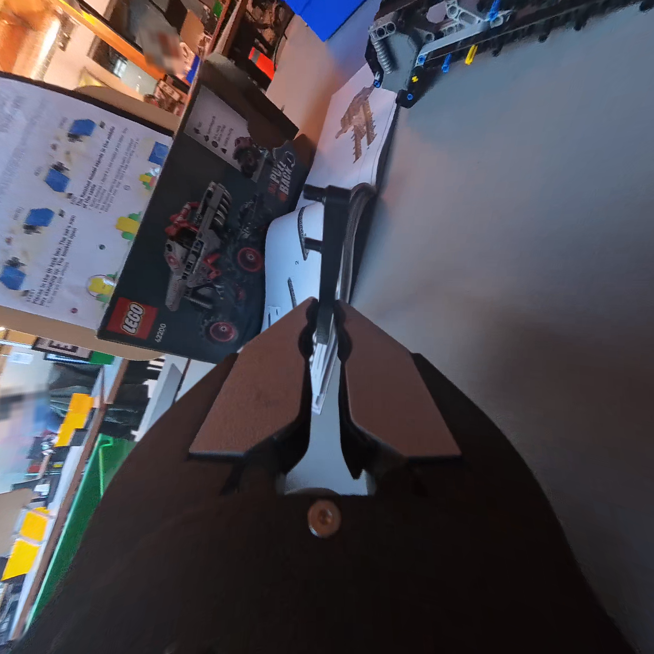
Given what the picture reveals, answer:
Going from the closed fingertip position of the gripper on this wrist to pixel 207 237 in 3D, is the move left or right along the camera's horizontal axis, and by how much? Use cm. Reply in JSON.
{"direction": "left", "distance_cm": 11.9}

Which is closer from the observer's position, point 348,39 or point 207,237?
point 207,237

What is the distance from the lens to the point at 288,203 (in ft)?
1.096

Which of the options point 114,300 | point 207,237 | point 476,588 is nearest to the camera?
point 476,588

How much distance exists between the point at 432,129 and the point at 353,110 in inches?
5.69

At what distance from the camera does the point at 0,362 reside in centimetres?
333.1

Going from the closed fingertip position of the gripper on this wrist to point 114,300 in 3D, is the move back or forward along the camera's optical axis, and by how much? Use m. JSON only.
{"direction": "forward", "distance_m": 0.079}

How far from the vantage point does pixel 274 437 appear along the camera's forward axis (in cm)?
6.8

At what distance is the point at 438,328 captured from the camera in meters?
0.162

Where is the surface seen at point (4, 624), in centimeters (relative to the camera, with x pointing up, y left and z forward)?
(-229.6, 249.1, 211.8)

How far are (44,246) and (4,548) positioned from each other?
2085 mm

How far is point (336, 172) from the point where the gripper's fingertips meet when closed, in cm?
20.9

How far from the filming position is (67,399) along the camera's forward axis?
181.6 centimetres

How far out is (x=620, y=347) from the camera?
4.15 inches

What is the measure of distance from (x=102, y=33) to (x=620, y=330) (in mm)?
6628

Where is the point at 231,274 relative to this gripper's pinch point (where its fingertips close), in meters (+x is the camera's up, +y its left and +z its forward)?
(0.041, 0.102, 0.141)

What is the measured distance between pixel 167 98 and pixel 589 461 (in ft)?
16.632

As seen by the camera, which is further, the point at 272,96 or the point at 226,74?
the point at 272,96

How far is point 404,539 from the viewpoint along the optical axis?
0.047 m

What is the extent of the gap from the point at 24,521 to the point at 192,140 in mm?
2295

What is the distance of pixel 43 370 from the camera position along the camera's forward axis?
354.5 cm

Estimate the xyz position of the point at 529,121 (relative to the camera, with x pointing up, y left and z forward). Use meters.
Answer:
(0.118, -0.117, 0.158)

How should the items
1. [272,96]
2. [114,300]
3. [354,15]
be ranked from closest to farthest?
[114,300]
[354,15]
[272,96]

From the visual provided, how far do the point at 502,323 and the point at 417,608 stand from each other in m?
0.130

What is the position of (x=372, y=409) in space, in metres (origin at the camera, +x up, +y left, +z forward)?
(-0.023, -0.012, 0.075)

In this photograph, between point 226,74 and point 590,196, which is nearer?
point 590,196

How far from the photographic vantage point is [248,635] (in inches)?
1.50
